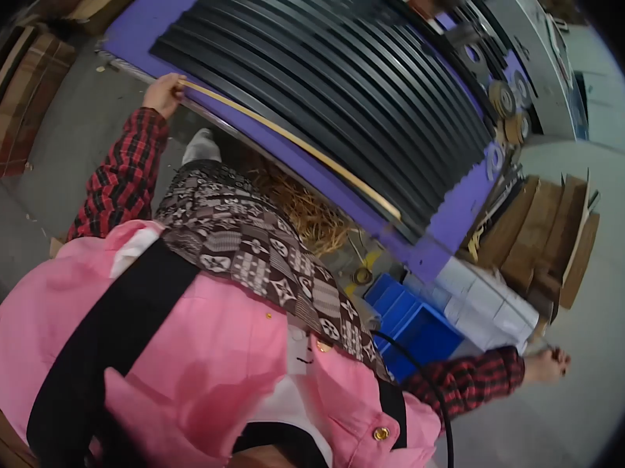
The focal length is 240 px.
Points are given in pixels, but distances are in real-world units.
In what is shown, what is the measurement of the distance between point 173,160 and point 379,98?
3.307 feet

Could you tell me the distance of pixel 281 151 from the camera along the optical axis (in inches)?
18.42

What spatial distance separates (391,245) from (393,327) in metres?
0.799

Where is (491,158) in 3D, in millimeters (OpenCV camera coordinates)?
(609, -264, 617)

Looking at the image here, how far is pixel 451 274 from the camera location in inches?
49.87

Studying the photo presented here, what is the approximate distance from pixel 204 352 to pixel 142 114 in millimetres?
370

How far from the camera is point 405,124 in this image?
507 millimetres

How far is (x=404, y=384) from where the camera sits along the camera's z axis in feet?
0.943

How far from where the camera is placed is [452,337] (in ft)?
5.137

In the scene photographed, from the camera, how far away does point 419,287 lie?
1.492 metres

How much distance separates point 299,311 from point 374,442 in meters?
0.110

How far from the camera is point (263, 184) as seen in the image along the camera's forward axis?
112.4 centimetres

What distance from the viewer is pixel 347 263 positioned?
141.4 cm

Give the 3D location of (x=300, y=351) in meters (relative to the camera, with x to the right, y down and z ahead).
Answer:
(-0.008, 0.091, 0.170)

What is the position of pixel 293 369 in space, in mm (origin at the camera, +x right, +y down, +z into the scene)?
(-13, 104, 165)

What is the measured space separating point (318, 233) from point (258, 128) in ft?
2.847

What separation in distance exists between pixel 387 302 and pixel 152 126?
137.3 cm

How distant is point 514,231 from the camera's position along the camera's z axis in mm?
1184
